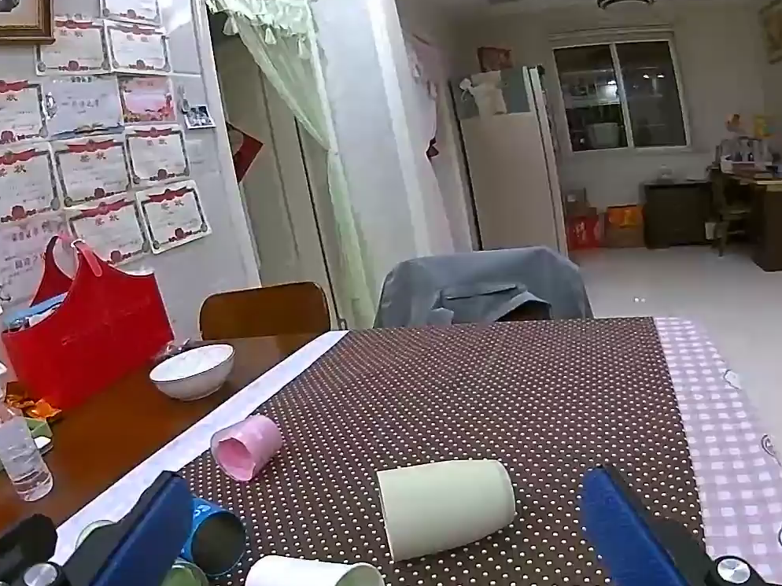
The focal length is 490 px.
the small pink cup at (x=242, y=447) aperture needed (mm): 61
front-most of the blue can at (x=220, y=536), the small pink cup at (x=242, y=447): blue can
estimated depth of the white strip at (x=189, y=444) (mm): 650
